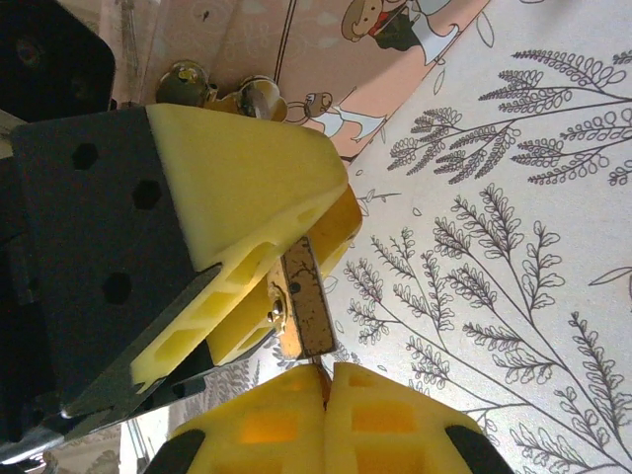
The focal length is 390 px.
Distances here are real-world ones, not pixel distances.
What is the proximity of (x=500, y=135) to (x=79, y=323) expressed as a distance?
11.2cm

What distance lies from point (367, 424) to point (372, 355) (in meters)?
0.081

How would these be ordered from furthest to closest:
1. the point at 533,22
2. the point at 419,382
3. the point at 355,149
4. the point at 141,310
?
the point at 355,149 > the point at 419,382 > the point at 533,22 > the point at 141,310

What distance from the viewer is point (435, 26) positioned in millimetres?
117

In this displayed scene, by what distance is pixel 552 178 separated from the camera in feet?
0.319

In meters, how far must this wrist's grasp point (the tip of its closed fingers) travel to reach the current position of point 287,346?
0.013

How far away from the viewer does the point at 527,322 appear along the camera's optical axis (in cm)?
10.2

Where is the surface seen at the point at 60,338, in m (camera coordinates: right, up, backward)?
(-0.046, -0.018, -0.068)

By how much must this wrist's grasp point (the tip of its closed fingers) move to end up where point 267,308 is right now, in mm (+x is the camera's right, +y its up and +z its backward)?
(-16, 15, -17)

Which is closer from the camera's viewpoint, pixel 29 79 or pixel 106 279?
pixel 106 279

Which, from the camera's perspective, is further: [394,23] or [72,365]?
[394,23]

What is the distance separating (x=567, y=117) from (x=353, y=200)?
2.24 inches

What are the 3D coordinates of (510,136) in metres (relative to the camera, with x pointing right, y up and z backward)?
(0.053, 0.028, -0.107)

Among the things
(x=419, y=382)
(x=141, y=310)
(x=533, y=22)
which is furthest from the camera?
(x=419, y=382)

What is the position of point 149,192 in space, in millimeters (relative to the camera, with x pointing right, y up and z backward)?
(-31, 8, -71)

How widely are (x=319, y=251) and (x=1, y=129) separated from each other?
9.7 centimetres

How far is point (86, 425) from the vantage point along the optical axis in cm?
7.6

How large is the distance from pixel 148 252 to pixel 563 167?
0.318 feet

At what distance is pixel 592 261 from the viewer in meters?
0.089

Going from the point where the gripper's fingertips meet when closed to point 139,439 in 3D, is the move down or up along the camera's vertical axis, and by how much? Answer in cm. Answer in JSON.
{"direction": "down", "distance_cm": 26.4}

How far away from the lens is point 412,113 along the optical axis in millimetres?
137

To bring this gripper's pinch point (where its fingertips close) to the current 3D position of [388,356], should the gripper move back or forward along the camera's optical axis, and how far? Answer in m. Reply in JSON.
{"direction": "forward", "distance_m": 0.051}

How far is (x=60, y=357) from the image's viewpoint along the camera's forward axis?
0.067m

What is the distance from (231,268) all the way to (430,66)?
10.0 cm

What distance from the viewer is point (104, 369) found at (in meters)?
0.066

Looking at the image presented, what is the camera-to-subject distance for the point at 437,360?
12.5cm

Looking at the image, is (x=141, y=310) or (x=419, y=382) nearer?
(x=141, y=310)
